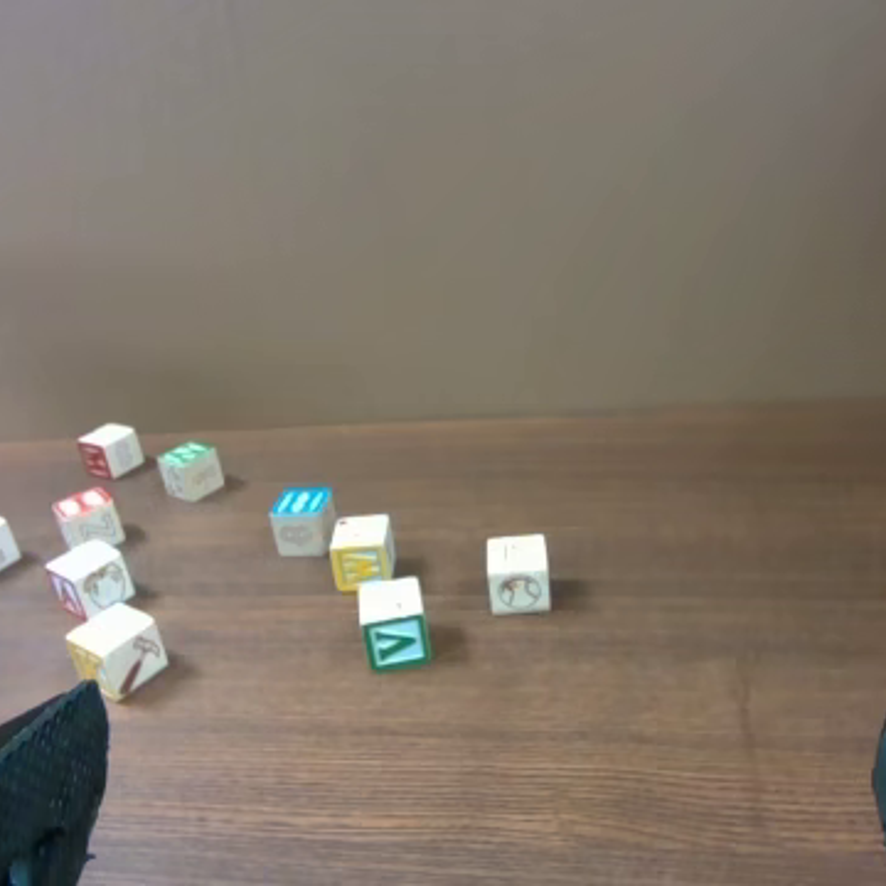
**Question:** How far must the arm move sideways so the gripper is aligned with the green-faced cube seen at x=392, y=623?
**Answer:** left: 1.9 inches

**Question:** How far must the arm move sideways so the gripper is aligned with the small wooden cube seen at x=114, y=643?
**Answer:** left: 7.0 inches

**Question:** Work out how far the green-faced cube seen at x=392, y=623 is from the camera's viewpoint.
**Answer:** 14.5 inches

**Question:** Approach-axis distance from fingertips to the small wooden cube seen at x=114, y=643, please.
**Answer:** 8.8 inches

